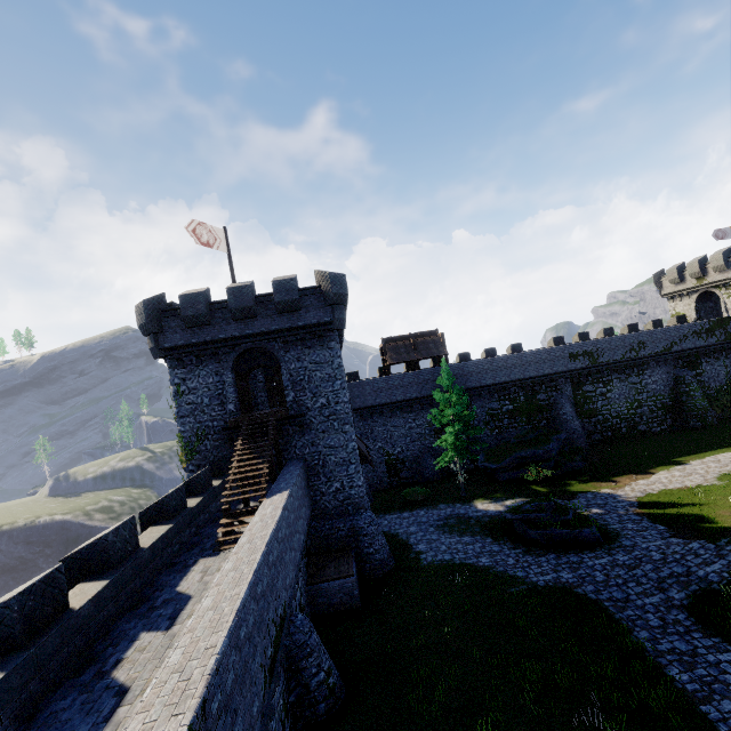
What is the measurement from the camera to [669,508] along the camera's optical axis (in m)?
21.3

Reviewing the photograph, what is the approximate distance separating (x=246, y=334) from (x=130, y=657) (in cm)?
1504

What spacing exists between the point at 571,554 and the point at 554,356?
22761 millimetres

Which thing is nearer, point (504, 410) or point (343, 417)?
point (343, 417)

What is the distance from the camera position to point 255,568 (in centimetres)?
888

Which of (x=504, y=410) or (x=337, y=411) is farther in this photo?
(x=504, y=410)

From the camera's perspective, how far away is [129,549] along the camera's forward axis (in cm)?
1095

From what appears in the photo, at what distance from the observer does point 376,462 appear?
35.5 meters

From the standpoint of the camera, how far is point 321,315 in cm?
2094

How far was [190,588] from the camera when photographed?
10477 mm

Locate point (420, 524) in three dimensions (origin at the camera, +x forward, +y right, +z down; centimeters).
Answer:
(2500, 379, 1090)

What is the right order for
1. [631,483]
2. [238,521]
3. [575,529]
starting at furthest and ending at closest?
[631,483], [575,529], [238,521]

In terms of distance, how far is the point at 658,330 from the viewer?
123ft

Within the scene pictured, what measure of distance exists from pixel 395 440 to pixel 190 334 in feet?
71.7

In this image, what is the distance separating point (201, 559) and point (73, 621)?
439 cm

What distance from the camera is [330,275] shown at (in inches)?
808

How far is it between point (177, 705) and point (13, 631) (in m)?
4.67

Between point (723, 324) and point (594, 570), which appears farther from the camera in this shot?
point (723, 324)

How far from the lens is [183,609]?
949 centimetres

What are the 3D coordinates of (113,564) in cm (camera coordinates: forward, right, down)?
(1020, -703, 556)

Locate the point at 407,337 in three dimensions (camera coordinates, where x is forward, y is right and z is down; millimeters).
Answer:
(37750, 4306, -2890)

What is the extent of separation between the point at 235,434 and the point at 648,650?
64.8 feet

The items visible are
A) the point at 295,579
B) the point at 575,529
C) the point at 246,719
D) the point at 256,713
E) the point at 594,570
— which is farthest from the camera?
the point at 575,529
